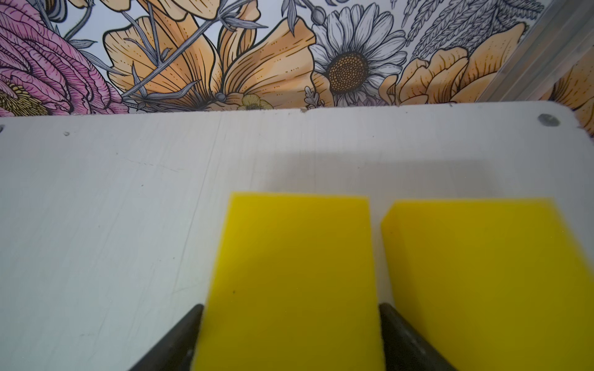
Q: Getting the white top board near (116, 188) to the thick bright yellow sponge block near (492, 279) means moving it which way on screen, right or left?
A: right
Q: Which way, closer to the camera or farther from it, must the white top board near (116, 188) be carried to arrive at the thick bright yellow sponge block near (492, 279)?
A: closer
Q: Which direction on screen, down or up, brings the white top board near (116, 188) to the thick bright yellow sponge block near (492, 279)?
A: down
